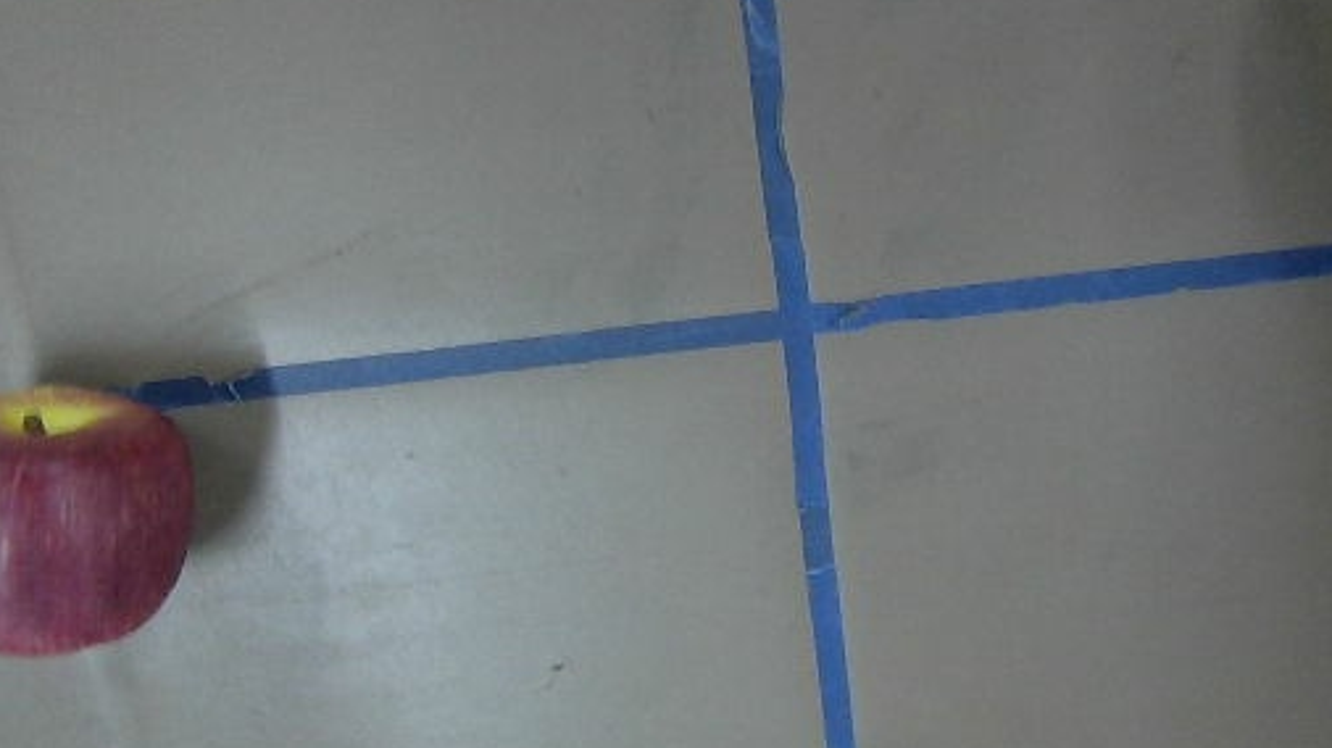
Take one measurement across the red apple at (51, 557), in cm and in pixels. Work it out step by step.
True span: about 7.8 cm
Edge pixels: (51, 388), (51, 651)
Apparent span = 651 - 388 = 263 px
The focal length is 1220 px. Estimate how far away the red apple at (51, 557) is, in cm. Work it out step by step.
Distance from the camera = focal length * true span / apparent span = 1220 * 7.8 / 263 = 36.2 cm
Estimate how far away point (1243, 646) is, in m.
0.42
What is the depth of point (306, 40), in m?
0.36
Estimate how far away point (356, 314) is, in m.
0.39
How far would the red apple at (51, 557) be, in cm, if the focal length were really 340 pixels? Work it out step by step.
Distance from the camera = focal length * true span / apparent span = 340 * 7.8 / 263 = 10.1 cm
